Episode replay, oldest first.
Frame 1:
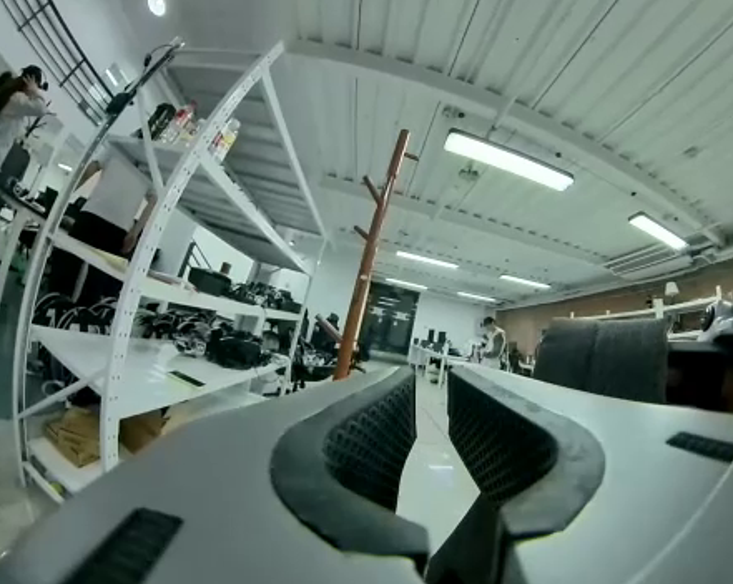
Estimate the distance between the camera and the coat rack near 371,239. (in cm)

67 centimeters

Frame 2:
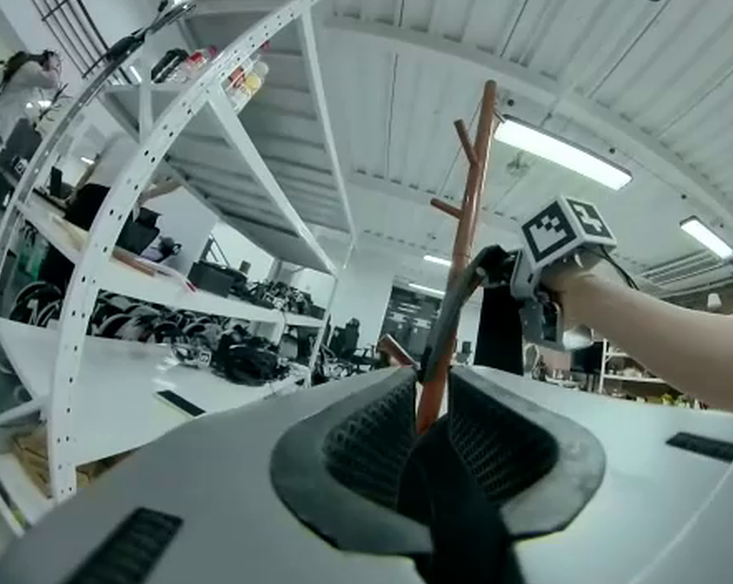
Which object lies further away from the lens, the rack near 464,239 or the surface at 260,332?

The surface at 260,332

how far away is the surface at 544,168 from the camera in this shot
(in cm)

181 centimeters

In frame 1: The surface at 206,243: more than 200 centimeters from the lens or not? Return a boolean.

True

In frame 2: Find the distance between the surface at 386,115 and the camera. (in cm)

198 centimeters

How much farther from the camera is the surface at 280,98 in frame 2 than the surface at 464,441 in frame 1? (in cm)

80 centimeters

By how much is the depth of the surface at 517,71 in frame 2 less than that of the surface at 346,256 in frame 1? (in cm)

446 centimeters

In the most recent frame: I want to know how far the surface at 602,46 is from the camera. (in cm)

61 centimeters

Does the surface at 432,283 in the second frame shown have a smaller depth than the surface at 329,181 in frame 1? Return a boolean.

False

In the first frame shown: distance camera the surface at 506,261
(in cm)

436 centimeters

